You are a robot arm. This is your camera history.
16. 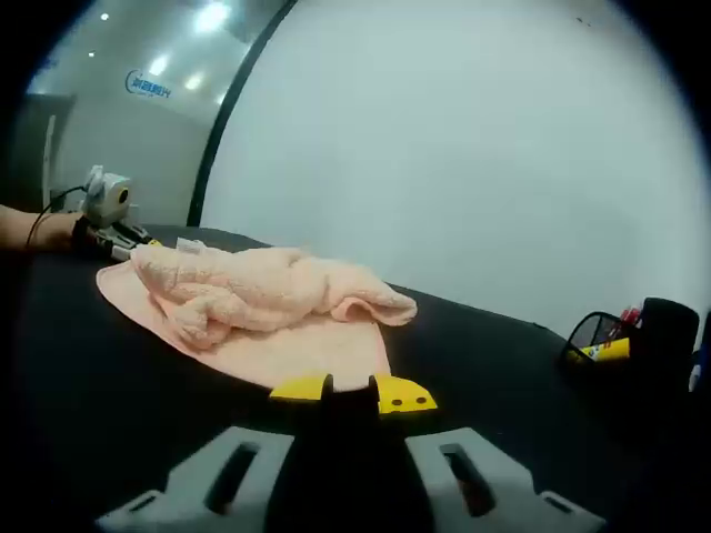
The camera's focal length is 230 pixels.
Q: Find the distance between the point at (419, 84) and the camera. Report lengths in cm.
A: Approx. 53.3 centimeters.
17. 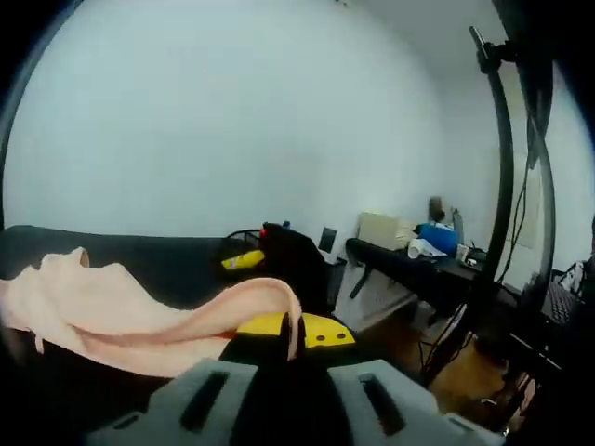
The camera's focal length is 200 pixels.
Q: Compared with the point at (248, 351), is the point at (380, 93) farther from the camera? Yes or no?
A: Yes.
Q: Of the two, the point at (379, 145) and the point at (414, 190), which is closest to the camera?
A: The point at (379, 145).
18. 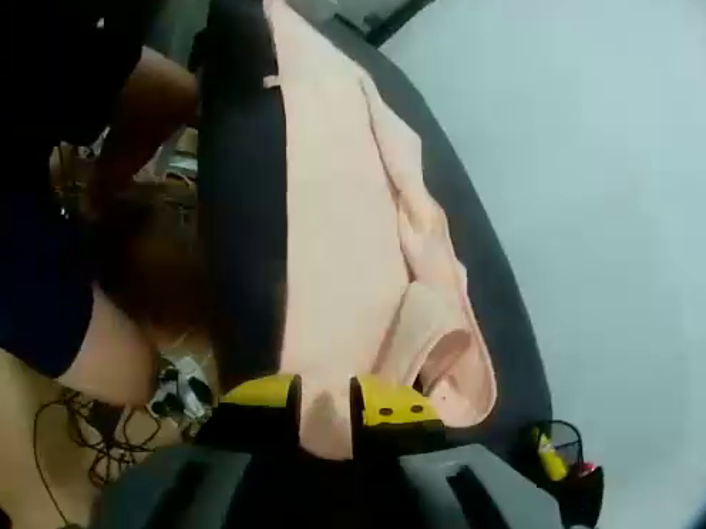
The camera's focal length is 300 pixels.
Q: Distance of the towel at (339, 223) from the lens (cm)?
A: Approx. 24.7 centimeters.
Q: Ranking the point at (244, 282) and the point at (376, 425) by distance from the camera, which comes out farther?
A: The point at (244, 282).
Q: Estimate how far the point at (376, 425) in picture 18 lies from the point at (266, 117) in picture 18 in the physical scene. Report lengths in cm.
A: Approx. 25.7 centimeters.
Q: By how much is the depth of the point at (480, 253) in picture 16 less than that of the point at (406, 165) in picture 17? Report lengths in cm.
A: 58.8 centimeters.
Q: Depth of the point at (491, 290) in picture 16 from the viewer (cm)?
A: Approx. 50.7 centimeters.
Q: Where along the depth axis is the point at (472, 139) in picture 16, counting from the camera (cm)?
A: Approx. 49.8 centimeters.
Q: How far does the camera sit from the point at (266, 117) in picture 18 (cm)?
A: Approx. 24.0 centimeters.
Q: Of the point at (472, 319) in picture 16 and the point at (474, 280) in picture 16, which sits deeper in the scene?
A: The point at (474, 280) in picture 16.
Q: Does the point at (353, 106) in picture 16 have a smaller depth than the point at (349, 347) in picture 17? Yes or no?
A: No.
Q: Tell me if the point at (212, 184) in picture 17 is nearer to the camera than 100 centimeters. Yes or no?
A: Yes.
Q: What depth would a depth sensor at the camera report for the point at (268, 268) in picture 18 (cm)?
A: Approx. 19.0 centimeters.
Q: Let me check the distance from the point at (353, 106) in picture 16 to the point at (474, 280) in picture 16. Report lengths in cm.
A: Approx. 62.6 centimeters.
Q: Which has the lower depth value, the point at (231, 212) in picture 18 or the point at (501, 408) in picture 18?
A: The point at (231, 212) in picture 18.
